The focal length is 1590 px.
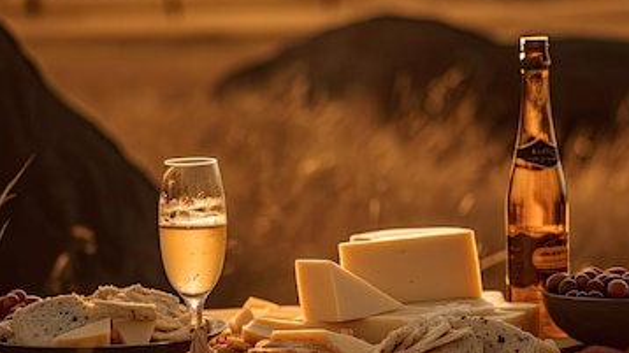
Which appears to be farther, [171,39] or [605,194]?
[171,39]

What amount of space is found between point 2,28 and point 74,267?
1032mm

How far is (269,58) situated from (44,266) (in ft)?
10.1

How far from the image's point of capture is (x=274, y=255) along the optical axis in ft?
23.2

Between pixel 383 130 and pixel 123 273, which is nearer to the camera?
pixel 123 273

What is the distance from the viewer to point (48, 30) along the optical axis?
8216 mm

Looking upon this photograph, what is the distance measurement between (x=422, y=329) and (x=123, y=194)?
354cm

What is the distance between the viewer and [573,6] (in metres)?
8.50

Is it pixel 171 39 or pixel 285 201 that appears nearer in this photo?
pixel 285 201

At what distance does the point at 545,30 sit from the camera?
27.0ft

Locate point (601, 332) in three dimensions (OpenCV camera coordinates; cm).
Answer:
(50, 27, 277)

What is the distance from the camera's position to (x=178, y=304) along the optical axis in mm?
2804

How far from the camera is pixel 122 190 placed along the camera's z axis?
238 inches

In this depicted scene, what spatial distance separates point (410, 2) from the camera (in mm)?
8307

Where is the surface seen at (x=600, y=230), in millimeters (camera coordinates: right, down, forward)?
(1232, 235, 6846)

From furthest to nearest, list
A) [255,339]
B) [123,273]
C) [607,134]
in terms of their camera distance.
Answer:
1. [607,134]
2. [123,273]
3. [255,339]

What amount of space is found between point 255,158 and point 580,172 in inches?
57.5

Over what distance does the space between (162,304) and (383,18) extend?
5546mm

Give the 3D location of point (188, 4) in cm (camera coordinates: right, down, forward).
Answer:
(-66, -90, 838)

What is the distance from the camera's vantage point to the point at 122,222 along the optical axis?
19.7 ft

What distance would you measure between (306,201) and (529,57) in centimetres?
429

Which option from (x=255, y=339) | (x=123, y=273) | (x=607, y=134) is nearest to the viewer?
(x=255, y=339)

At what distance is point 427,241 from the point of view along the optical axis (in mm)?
3090
